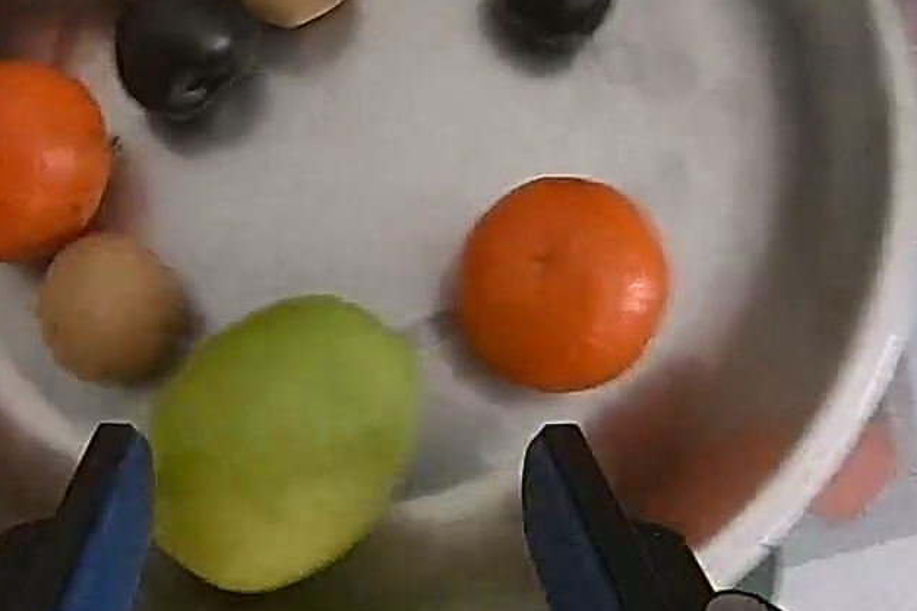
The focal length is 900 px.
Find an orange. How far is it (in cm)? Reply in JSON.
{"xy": [563, 284], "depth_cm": 13.5}
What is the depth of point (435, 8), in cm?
18.4
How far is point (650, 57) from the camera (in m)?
0.179
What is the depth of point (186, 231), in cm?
17.2
